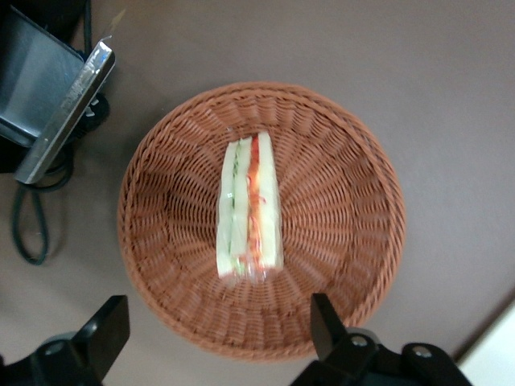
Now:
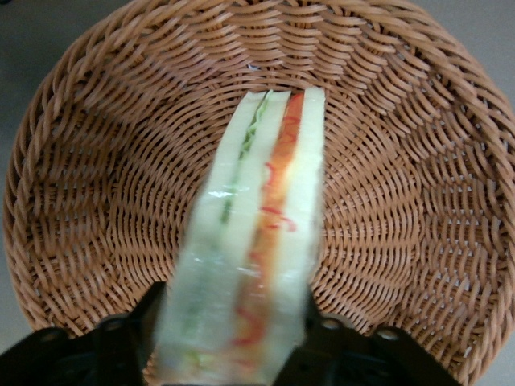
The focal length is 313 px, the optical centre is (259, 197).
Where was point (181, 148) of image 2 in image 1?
[201, 181]
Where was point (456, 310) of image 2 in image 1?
[377, 234]
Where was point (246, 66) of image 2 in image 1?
[226, 129]
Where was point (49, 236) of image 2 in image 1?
[142, 247]
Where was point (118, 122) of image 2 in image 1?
[165, 176]
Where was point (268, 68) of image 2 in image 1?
[238, 127]
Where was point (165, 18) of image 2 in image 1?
[180, 120]
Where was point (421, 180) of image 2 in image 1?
[340, 166]
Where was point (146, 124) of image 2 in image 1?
[179, 173]
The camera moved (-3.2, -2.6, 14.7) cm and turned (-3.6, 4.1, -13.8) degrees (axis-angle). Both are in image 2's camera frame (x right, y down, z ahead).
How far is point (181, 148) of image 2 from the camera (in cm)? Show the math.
Match in image 1: (201, 181)
Lens distortion: small
Without the rotation = (201, 181) rotated by (3.6, -4.1, 13.8) degrees = (185, 145)
Shift in x = 185 - 181 = 4 px, too small to triangulate
Depth: about 21.5 cm
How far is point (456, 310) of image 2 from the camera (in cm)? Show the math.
Match in image 1: (377, 234)
Lens distortion: small
Without the rotation = (377, 234) rotated by (3.6, -4.1, 13.8) degrees = (342, 237)
Shift in x = 342 - 456 = -114 px
Pixels from centre = 342 - 259 = 83 px
Depth = (focal length * move right - pixels from centre * move ahead) / shift = (313 * (-3.2) - 83 * 14.7) / (-114) = (-1001.6 - 1220.1) / (-114) = -2221.7 / (-114) = 19.5 cm
